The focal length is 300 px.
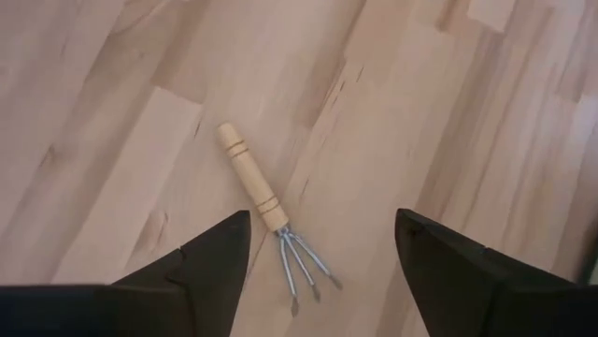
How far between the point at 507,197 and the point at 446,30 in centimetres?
16.7

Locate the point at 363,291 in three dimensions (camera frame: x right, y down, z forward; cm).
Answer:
(5.7, 10.2, 25.5)

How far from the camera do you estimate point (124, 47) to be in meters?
0.247

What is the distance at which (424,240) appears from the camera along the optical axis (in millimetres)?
86

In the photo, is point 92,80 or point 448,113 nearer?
point 92,80

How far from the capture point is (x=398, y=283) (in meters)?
0.259

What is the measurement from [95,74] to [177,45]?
69 millimetres

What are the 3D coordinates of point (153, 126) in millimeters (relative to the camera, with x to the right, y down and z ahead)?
(-116, -36, 245)

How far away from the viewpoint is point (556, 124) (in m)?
0.289

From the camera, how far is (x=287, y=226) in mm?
244

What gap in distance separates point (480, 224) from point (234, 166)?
0.225 metres

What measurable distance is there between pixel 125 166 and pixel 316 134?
15.7cm

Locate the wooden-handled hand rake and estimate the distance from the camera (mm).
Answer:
[252,183], 235 mm

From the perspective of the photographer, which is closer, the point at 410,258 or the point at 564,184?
the point at 410,258

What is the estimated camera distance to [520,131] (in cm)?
28.5

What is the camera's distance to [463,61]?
28.3 centimetres

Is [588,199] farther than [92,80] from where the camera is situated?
Yes

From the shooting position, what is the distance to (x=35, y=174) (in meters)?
0.231
